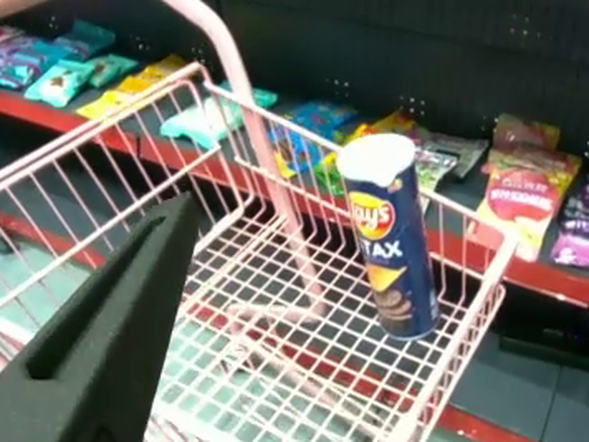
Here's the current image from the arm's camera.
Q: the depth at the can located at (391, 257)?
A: 47.0cm.
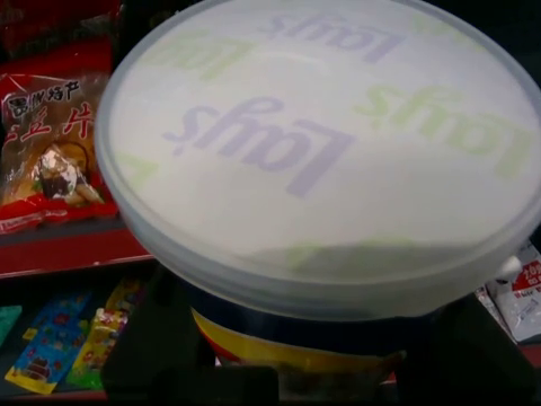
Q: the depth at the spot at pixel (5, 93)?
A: 47.8cm.
